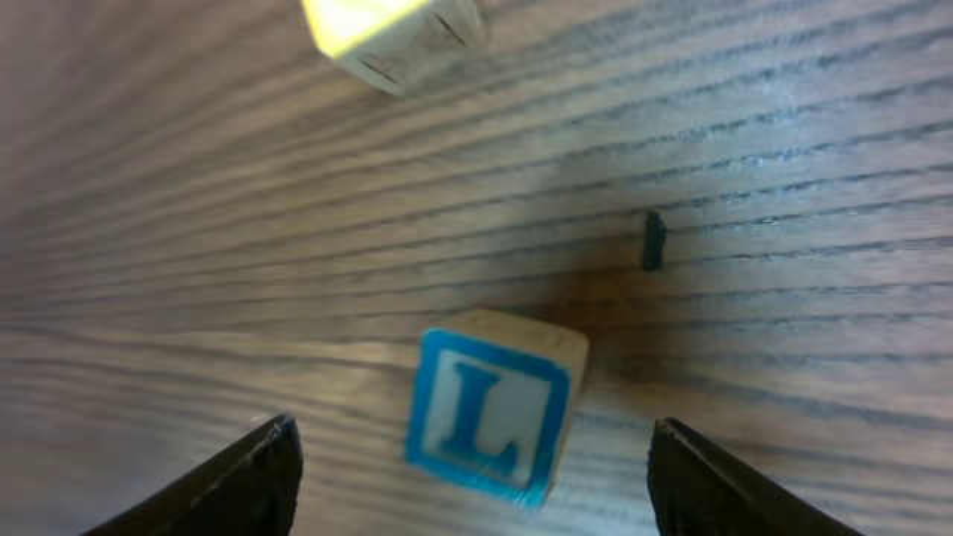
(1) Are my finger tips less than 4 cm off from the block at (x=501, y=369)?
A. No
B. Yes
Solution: B
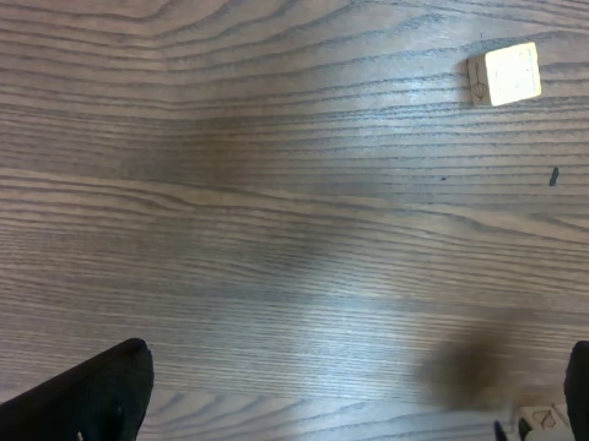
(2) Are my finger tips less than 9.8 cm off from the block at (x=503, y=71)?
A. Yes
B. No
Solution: B
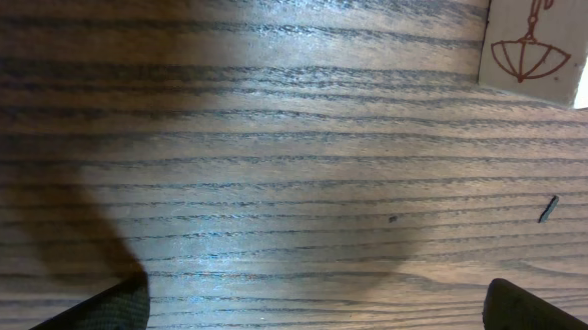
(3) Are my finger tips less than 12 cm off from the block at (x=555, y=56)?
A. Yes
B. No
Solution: A
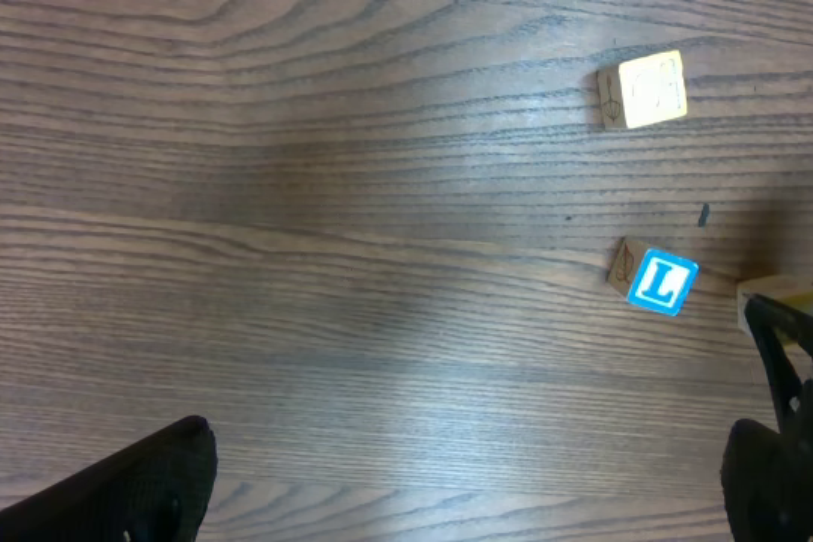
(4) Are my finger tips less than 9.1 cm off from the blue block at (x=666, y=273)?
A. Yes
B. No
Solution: B
